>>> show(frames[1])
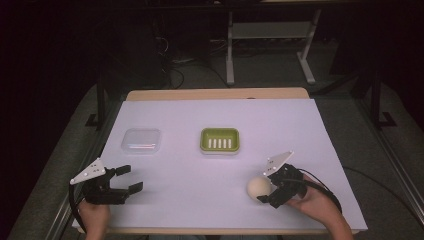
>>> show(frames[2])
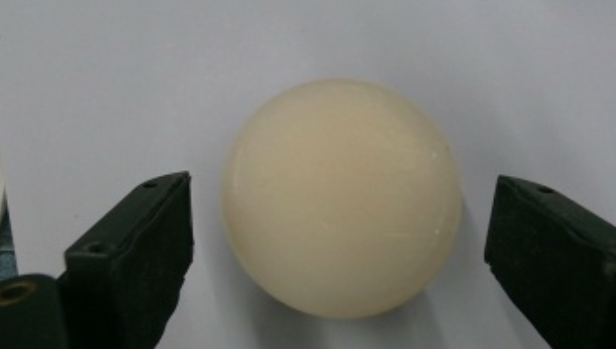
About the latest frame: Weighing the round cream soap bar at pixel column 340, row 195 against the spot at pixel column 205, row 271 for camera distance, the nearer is the round cream soap bar at pixel column 340, row 195.
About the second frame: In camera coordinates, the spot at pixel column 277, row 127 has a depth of 11.1 centimetres.
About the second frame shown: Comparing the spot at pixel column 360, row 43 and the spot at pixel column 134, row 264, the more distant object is the spot at pixel column 360, row 43.
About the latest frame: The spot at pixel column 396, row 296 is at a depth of 10.3 centimetres.
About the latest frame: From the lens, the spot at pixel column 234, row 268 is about 13.5 centimetres away.
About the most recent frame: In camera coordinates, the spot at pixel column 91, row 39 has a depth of 15.6 centimetres.
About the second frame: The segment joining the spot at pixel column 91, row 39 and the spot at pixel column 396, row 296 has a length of 14.7 centimetres.
